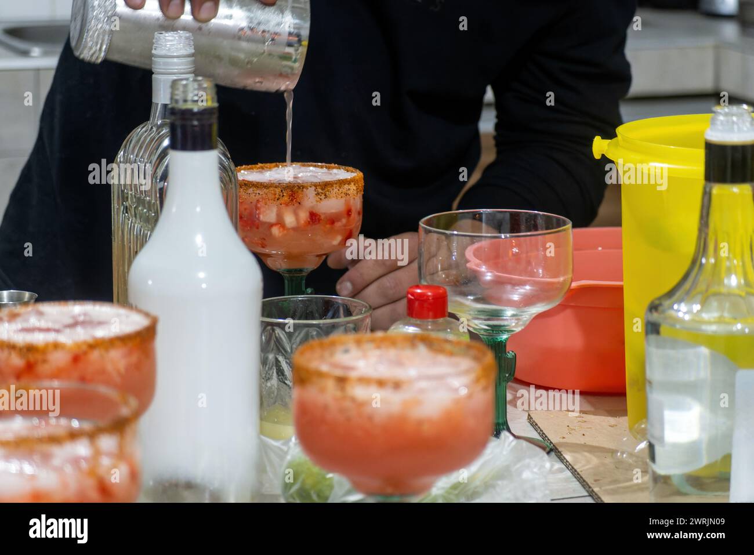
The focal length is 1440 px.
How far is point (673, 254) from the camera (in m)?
1.06
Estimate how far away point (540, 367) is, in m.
1.23
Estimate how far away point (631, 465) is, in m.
1.05
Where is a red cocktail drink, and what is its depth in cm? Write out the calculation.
Location: (392, 407)
Edge pixels: (293, 407), (492, 409)
Size in pixels = √((492 − 293)² + (409 − 407)²) = 199 px
True size ≈ 11.3 cm
Distance from the camera = focal length × true size / size in pixels = 1440 × 11.3 / 199 = 81.8 cm
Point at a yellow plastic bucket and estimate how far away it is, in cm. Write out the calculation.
Location: (653, 220)
Edge pixels: (631, 428), (665, 118)
Size in pixels = √((665 − 631)² + (428 − 118)²) = 312 px
True size ≈ 23.1 cm
Distance from the camera = focal length × true size / size in pixels = 1440 × 23.1 / 312 = 106.6 cm
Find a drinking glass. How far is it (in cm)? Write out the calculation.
Location: (497, 275)
Edge pixels: (486, 210), (527, 438)
Size in pixels = √((527 − 486)² + (438 − 210)²) = 232 px
True size ≈ 17.6 cm
Distance from the camera = focal length × true size / size in pixels = 1440 × 17.6 / 232 = 109.2 cm
